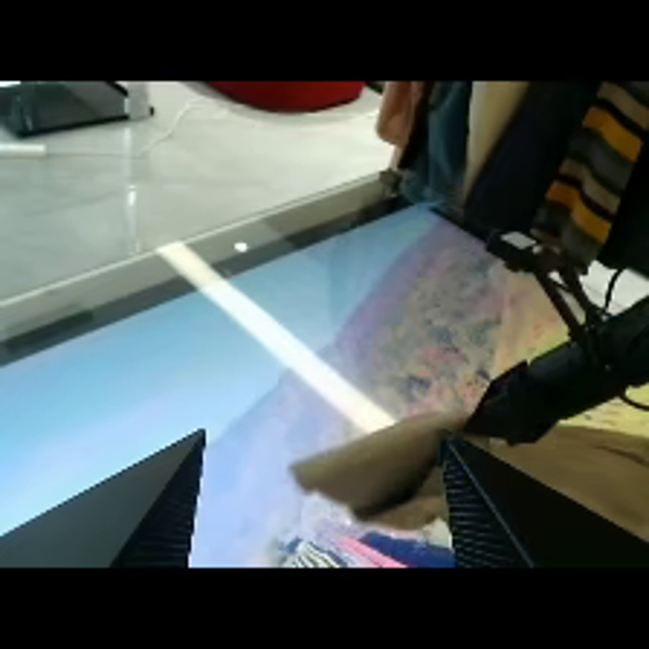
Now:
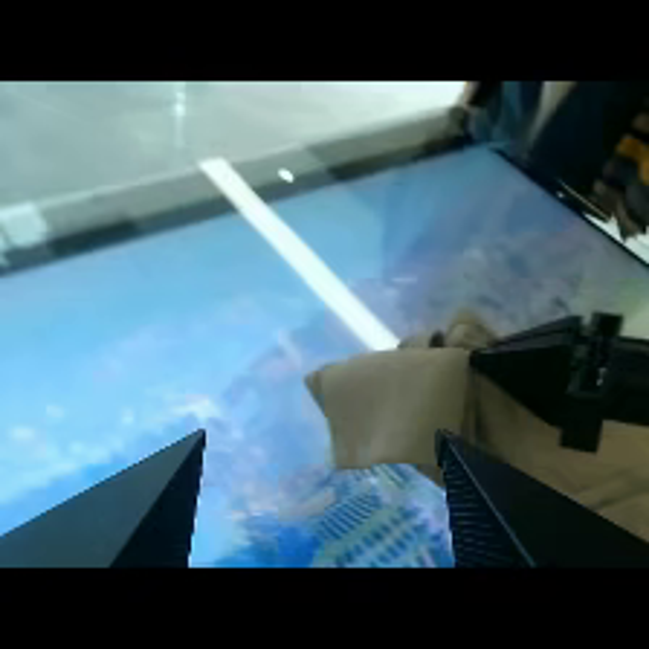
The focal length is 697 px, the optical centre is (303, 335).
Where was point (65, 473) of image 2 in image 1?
out of view
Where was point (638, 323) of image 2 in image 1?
hidden
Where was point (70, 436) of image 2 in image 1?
out of view
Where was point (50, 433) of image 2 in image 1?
out of view
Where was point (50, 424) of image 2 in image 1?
out of view
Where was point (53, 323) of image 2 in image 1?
out of view
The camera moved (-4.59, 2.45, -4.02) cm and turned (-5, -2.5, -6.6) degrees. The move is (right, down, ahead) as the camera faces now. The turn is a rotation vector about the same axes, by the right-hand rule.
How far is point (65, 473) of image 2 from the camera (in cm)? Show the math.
In image 1: out of view, so can't triangulate
Depth by eye ≈ 63.3 cm
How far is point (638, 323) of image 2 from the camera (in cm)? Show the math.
In image 1: hidden, so can't triangulate
Depth by eye ≈ 95.1 cm
